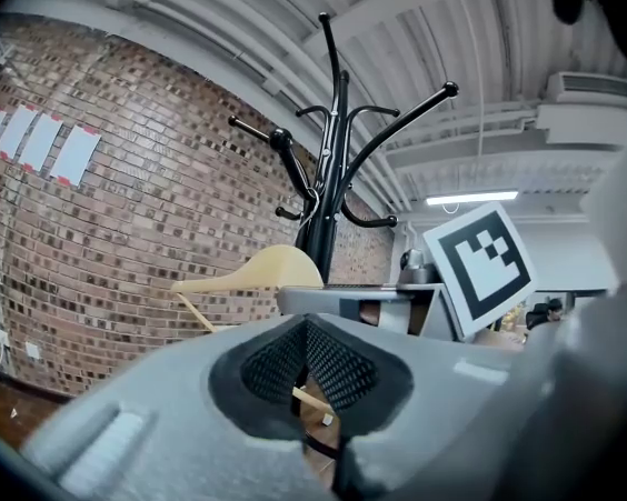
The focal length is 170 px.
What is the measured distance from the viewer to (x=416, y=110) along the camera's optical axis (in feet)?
0.522

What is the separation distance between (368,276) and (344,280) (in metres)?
0.743

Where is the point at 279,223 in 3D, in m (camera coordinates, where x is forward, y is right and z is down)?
(1.329, -0.274, -0.215)

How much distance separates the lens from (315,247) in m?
0.226

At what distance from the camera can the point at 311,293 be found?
13.6 cm

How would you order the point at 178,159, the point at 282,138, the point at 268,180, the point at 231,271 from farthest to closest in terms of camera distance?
the point at 268,180 → the point at 231,271 → the point at 178,159 → the point at 282,138

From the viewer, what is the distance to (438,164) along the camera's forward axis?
1660mm

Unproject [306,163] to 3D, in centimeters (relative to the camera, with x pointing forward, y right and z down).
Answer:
(151.5, -6.6, -84.7)

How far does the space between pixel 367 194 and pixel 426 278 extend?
265.2 centimetres

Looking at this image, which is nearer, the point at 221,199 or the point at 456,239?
the point at 456,239

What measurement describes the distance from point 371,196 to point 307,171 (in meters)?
1.492

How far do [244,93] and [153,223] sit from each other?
46.58 inches

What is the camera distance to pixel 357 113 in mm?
293

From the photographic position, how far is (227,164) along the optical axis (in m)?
0.963

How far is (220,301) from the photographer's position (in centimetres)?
101.8

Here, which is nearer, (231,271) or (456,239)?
(456,239)

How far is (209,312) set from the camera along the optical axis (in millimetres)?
961

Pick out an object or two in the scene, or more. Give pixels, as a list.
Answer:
- hanger (250, 274)
